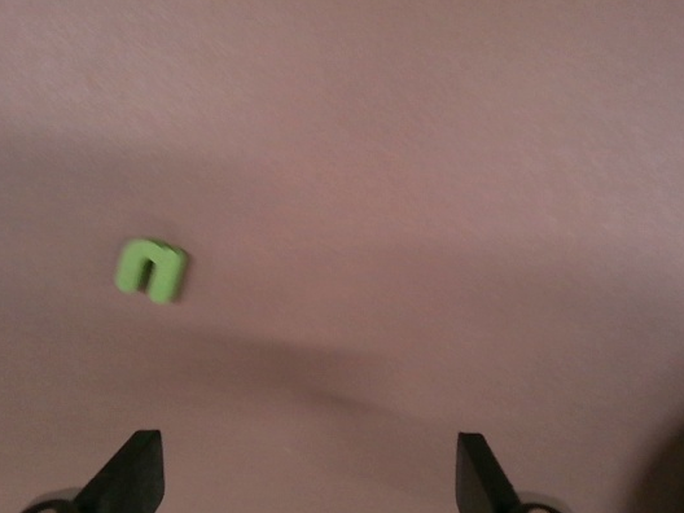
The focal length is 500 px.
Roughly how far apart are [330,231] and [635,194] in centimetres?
12.4

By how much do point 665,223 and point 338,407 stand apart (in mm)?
157

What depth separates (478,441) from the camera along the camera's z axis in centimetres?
14.0

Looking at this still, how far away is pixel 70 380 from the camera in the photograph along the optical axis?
0.738 ft

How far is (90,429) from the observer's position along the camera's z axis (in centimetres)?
22.9

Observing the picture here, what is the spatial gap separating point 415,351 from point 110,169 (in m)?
0.150

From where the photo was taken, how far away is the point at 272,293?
0.215 metres

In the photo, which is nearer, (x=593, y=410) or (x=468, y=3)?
(x=468, y=3)

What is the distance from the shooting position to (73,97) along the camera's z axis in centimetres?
20.5

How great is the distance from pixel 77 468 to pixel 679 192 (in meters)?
0.292

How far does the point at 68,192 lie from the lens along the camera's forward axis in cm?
21.1

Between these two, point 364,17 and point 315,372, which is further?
point 315,372

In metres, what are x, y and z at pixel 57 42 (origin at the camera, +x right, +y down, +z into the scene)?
(-0.114, -0.086, 0.202)

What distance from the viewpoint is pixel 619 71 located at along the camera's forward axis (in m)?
0.195

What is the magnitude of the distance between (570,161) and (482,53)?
55mm

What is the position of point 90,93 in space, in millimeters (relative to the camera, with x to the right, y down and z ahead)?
(-102, -66, 204)

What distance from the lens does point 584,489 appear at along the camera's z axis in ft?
0.734

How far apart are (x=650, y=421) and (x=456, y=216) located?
0.414ft

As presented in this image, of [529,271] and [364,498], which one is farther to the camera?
[364,498]

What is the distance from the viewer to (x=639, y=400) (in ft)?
0.709

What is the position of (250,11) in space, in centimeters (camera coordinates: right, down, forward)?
(-3.6, -9.5, 19.7)
